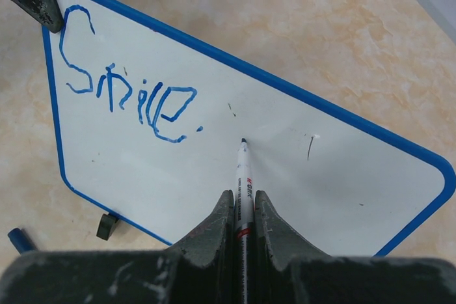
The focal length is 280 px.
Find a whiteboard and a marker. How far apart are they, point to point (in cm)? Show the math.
Whiteboard: at (150, 135), depth ~ 23.1 cm
Marker: at (244, 215), depth ~ 10.7 cm
Offset in the image plane ~ 9.1 cm
Depth offset = 23.1 - 10.7 = 12.4 cm
Total distance = sqrt(offset in the image plane**2 + depth offset**2) = sqrt(9.1**2 + 12.4**2) = 15.4 cm
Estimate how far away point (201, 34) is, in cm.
37.7
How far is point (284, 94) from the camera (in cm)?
17.9
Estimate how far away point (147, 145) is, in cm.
23.8
